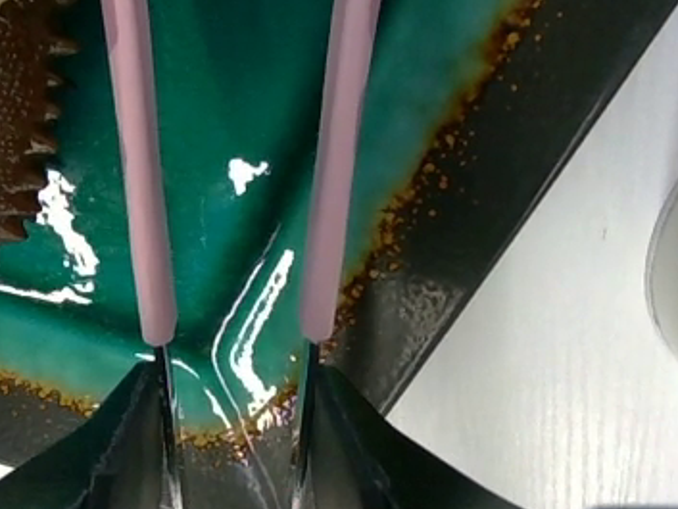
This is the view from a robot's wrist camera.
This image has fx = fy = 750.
**Let me know the depth of pixel (214,454). Tell me briefly.**
I'd estimate 7.9 inches.

**Is the tray seen at (623,4) further back in the scene than pixel (219,440)? True or false?**
False

**camera to pixel (146,421) distance pls
Tell me briefly.**
It's 4.3 inches away.

**distance camera pixel (256,425)
Tell me briefly.**
Its depth is about 7.9 inches.

**How far does pixel (523,273) lie from the point of view of this shot? Tell me briefly.**
That's 7.8 inches.

